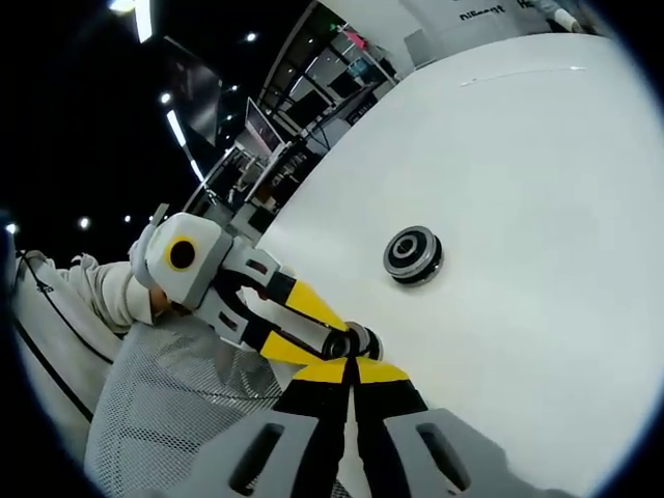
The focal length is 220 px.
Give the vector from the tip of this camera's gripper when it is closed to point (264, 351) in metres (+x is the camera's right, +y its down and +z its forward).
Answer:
(-0.058, 0.006, 0.012)

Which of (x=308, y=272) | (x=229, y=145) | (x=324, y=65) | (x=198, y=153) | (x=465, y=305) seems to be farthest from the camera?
(x=229, y=145)

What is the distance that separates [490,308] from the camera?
9.9 centimetres

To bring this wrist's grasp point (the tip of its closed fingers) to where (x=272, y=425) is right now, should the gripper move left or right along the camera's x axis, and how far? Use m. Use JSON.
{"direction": "left", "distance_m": 0.024}

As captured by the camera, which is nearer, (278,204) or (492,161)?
(492,161)

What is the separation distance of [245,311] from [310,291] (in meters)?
0.062

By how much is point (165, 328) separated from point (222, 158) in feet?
18.803

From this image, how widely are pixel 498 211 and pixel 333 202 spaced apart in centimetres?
26.6

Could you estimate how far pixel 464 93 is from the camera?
10.45 inches

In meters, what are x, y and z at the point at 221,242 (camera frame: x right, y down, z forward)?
(-0.092, -0.010, 0.151)

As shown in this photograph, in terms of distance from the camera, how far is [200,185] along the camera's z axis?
4.556 m

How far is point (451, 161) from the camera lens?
19.5cm

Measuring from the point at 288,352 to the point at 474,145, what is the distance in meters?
0.258

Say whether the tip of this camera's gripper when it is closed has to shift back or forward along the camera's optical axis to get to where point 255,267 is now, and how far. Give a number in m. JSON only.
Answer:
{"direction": "forward", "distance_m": 0.042}

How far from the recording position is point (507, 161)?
0.137 m

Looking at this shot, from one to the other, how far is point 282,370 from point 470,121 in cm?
36.6

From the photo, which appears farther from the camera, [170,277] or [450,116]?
[450,116]

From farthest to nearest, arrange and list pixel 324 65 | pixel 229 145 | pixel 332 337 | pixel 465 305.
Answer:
pixel 229 145 → pixel 324 65 → pixel 332 337 → pixel 465 305

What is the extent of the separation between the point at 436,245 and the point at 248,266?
0.461 feet

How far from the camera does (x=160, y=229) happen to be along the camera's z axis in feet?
0.418

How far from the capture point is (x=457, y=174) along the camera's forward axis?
0.178 meters

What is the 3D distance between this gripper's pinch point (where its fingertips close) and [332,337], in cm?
2.2

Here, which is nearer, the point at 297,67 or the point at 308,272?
the point at 308,272

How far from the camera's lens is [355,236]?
0.802 feet

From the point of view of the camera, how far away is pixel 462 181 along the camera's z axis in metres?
0.169

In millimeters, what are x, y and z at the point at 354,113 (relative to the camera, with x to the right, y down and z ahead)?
(131, -1415, 1878)

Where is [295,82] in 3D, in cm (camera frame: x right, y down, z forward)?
(-94.6, -354.2, 342.5)
